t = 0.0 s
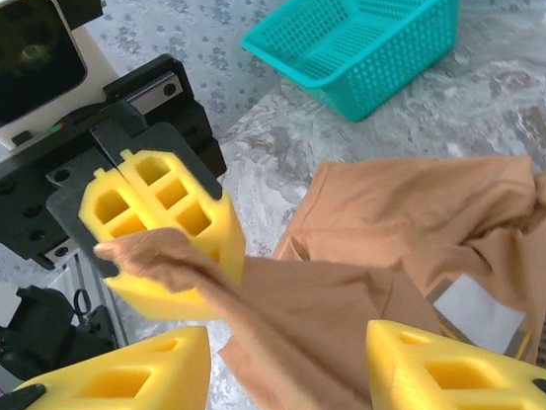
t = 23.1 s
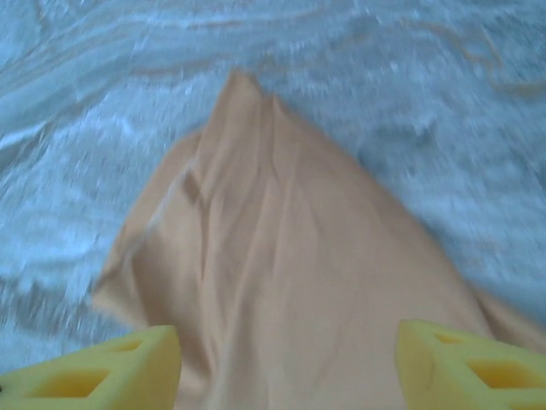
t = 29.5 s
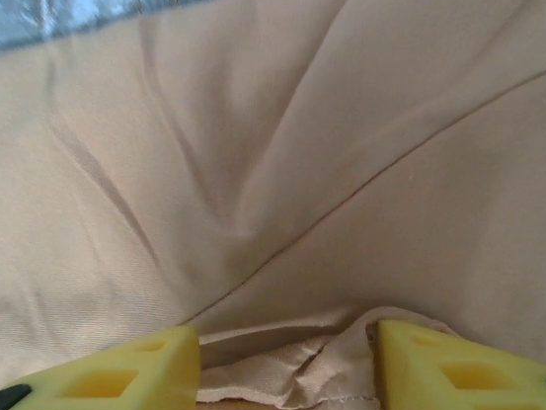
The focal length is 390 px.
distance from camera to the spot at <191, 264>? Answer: Approximately 12.1 cm.
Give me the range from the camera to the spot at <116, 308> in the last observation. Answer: Approximately 13.1 cm.
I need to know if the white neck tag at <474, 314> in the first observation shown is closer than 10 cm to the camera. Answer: Nope.
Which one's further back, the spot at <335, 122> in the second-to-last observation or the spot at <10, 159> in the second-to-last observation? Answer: The spot at <10, 159> in the second-to-last observation.
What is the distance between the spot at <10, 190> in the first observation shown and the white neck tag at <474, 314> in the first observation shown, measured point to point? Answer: Approximately 32.0 cm.
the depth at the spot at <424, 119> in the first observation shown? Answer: Approximately 49.1 cm.
